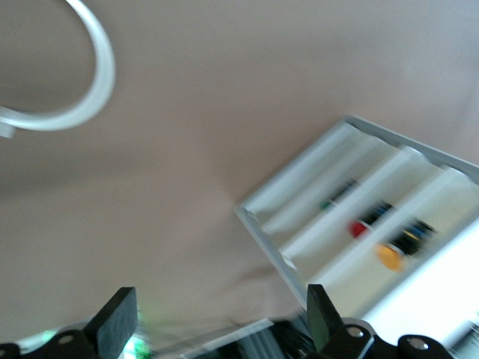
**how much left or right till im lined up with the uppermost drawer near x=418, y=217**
0.258 meters right

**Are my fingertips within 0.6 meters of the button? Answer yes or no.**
yes

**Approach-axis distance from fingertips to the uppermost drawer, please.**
around 0.240 meters

